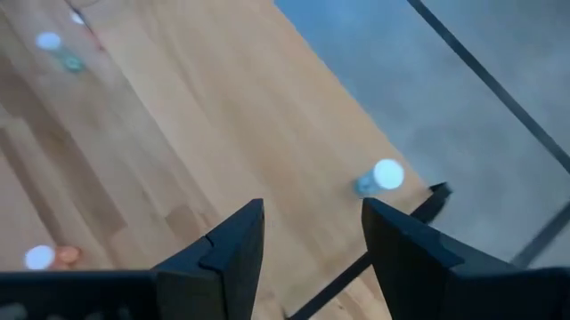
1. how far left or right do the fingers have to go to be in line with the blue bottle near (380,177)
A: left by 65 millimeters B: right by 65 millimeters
B
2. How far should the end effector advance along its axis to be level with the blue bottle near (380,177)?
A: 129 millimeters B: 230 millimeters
A
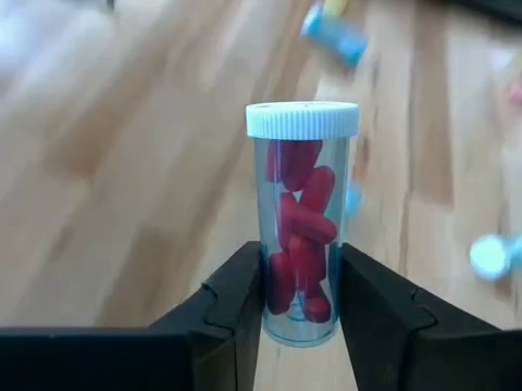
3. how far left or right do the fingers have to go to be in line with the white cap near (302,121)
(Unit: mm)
left by 3 millimeters
